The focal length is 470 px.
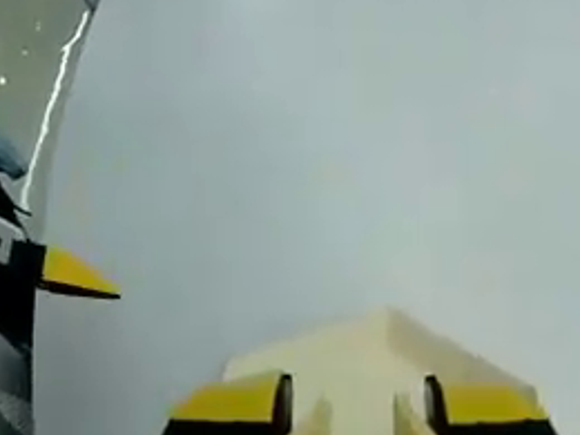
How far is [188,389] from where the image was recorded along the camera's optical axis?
31.9cm

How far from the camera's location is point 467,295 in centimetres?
34.3

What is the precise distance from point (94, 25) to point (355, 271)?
67.2 cm

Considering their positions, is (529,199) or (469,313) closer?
(469,313)

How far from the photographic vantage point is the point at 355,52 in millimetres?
590

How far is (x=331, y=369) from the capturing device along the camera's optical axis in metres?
0.310

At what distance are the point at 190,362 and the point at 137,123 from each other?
0.310 m

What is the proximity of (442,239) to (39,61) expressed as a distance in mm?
2910

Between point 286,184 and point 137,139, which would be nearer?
point 286,184

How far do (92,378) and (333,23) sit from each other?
0.563m

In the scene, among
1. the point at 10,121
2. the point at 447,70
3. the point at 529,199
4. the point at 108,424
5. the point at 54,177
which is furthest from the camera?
the point at 10,121

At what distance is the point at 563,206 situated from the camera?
38.6 cm

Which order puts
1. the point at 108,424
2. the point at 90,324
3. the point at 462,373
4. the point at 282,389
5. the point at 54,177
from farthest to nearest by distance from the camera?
the point at 54,177, the point at 90,324, the point at 108,424, the point at 462,373, the point at 282,389

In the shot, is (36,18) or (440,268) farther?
(36,18)

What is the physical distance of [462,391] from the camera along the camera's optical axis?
3.74 inches

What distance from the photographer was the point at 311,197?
428 mm

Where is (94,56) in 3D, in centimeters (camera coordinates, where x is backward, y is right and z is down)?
(-65.9, -31.2, -23.9)

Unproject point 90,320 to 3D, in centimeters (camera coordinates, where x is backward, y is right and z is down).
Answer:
(-36.3, -16.8, 8.7)

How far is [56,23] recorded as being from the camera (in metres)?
2.879

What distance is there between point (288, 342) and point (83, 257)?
0.718ft

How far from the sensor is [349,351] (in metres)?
0.310

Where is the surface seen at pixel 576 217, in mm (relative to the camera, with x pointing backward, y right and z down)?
(-375, 262, 5)

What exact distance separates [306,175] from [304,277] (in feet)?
0.381
